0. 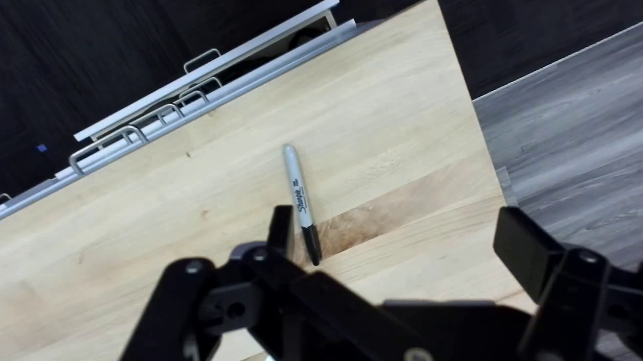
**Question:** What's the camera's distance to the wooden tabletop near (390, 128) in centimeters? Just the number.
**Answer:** 36.1

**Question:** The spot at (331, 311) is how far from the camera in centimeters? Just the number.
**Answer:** 8.4

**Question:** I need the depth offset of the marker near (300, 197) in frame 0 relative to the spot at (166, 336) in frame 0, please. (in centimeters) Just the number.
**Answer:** 29.2

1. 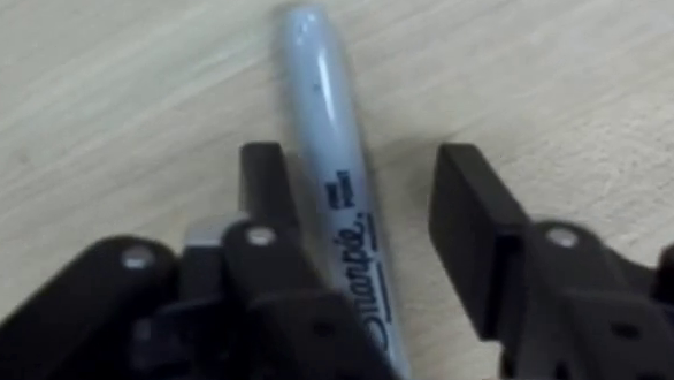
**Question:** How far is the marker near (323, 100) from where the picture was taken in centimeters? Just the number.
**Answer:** 16.8

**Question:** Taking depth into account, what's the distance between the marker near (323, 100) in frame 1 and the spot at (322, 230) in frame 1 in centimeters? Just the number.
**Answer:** 2.7

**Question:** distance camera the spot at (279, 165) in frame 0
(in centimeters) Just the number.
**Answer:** 37.3

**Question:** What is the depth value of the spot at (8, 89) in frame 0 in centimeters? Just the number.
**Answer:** 119.1

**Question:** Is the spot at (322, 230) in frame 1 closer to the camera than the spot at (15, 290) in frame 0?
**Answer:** Yes.

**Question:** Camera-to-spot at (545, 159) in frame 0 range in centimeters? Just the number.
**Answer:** 129.7

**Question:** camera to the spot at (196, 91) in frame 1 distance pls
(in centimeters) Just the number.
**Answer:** 17.1

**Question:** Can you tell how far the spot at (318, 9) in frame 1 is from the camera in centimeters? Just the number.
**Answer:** 16.7

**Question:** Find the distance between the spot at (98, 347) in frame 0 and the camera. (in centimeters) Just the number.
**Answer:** 45.2

